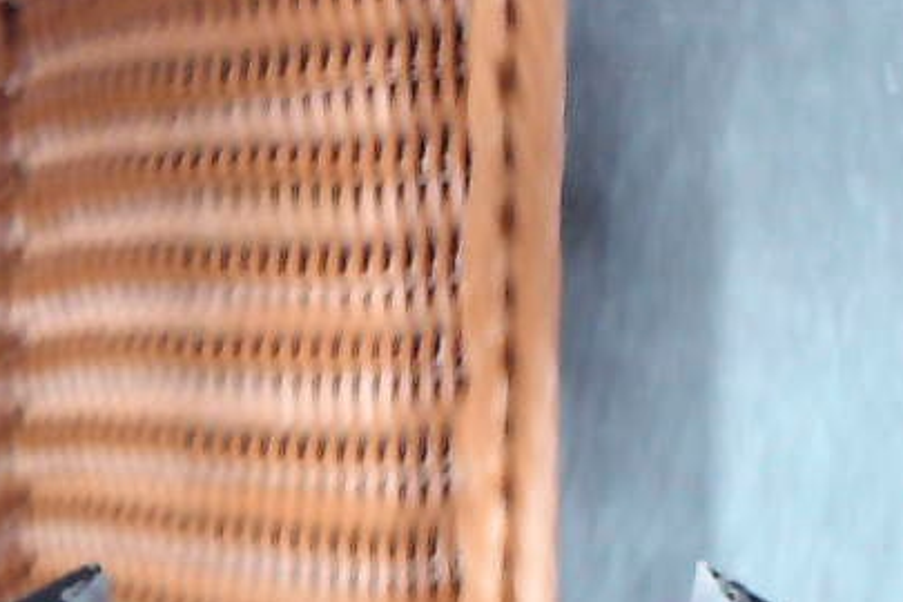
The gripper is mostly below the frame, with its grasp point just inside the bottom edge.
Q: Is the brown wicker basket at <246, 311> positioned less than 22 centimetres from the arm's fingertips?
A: yes
